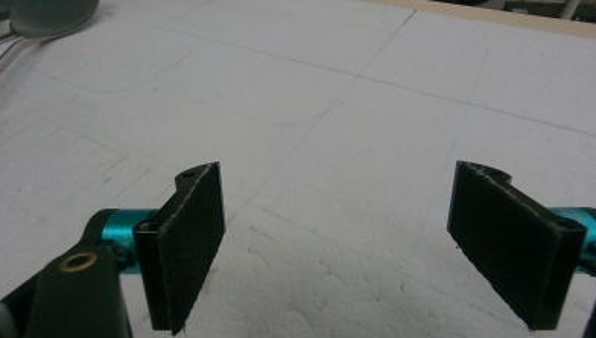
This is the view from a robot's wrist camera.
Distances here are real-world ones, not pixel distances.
> What's the straight distance from pixel column 212, row 221 over to pixel column 456, row 320?
8.9 cm
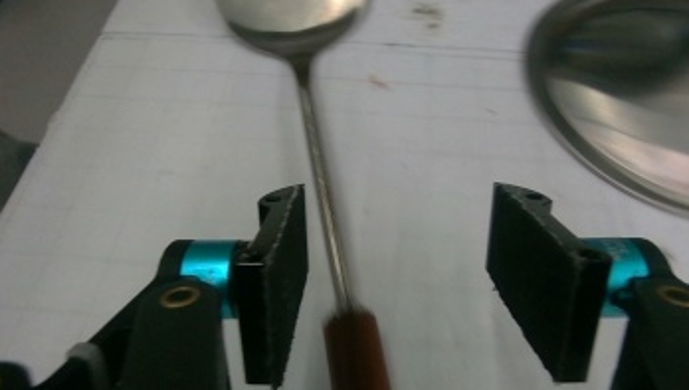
> What's the straight distance from pixel column 541, row 84 over to pixel column 88, row 28?
123.4 cm
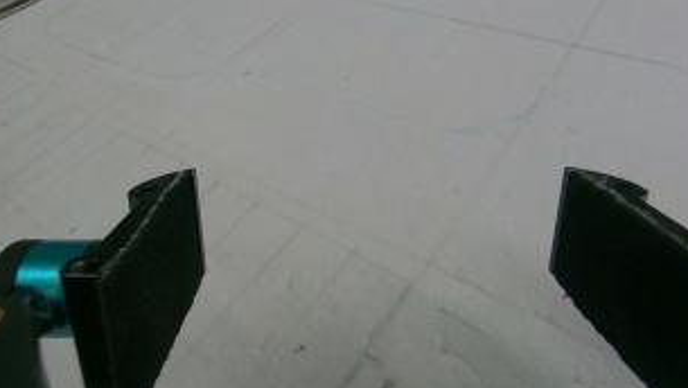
> What's the straight distance from pixel column 481, row 111 over to pixel column 644, row 174?
5.6 cm
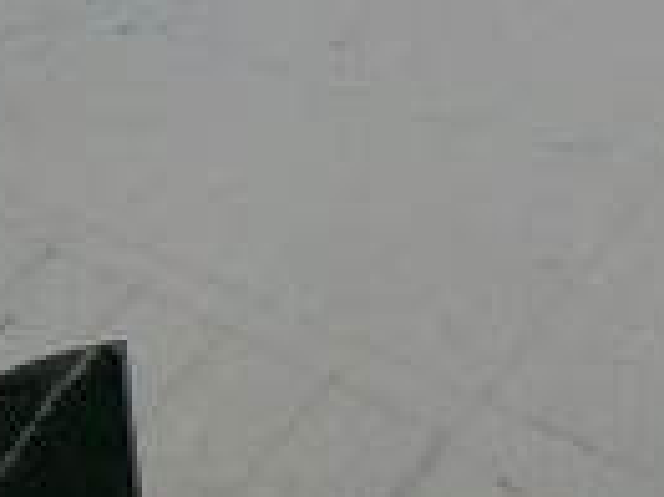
> What's the straight distance from pixel column 636, row 240 over to pixel column 261, row 301?
5.9 cm
